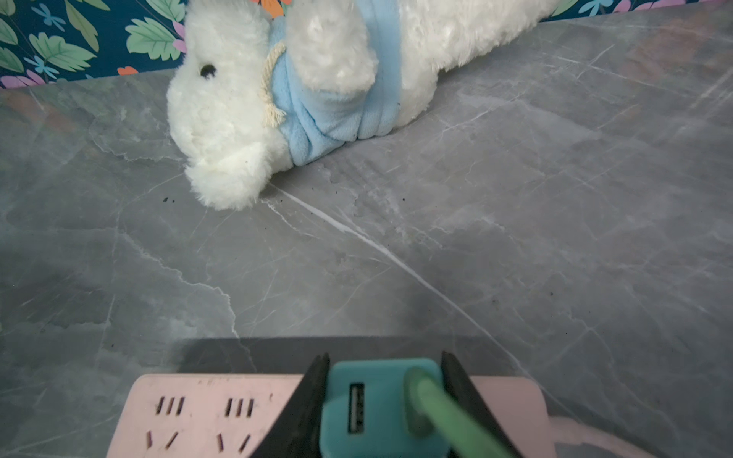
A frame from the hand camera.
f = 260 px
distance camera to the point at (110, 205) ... 24.6 centimetres.
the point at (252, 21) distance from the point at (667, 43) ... 36.7 centimetres.
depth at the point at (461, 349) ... 15.9 centimetres.
